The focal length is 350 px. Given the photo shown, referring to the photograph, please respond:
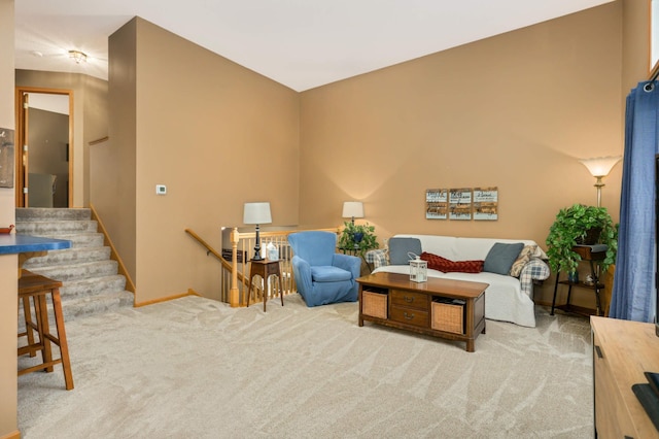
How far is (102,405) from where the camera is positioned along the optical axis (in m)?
2.16

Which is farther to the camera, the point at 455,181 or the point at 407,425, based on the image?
the point at 455,181

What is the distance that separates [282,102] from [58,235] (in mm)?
4145

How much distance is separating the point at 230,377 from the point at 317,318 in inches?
60.2

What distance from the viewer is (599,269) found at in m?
3.96

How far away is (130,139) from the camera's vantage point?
4473 mm

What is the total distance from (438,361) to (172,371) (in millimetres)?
2069

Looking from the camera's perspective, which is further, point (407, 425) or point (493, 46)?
point (493, 46)

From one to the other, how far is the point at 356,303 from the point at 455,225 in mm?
1886

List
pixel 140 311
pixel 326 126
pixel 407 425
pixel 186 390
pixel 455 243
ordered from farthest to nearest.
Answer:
pixel 326 126 > pixel 455 243 > pixel 140 311 > pixel 186 390 > pixel 407 425

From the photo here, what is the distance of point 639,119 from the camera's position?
2223mm

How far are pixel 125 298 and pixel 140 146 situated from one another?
1879 millimetres

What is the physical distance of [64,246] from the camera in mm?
1752

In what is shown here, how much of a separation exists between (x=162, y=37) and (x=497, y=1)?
4193mm

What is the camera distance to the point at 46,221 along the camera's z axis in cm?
482

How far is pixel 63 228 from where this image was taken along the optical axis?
473 centimetres

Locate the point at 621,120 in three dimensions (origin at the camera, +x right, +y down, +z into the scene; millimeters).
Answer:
(3342, -1138, 4004)

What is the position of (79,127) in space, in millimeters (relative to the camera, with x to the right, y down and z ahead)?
(-4485, -1655, 6281)

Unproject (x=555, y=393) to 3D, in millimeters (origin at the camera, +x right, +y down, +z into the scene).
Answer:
(1510, 1159, 2336)

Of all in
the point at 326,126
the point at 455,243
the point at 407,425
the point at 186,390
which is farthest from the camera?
the point at 326,126

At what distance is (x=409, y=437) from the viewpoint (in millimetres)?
1875

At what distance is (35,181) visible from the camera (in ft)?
22.4

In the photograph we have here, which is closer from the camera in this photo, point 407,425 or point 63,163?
point 407,425
